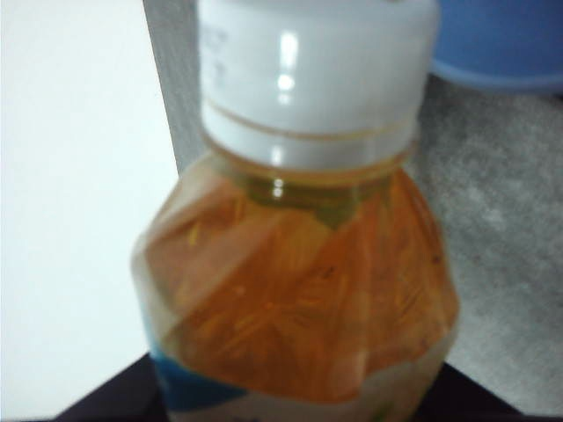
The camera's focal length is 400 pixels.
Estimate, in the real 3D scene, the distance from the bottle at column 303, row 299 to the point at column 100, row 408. 131 millimetres
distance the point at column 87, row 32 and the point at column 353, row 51 389 millimetres
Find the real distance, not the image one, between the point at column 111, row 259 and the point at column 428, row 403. 776 millimetres
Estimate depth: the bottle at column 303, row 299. 194 millimetres
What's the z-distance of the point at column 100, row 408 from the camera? 70 millimetres
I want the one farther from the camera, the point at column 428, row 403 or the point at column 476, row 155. The point at column 476, row 155
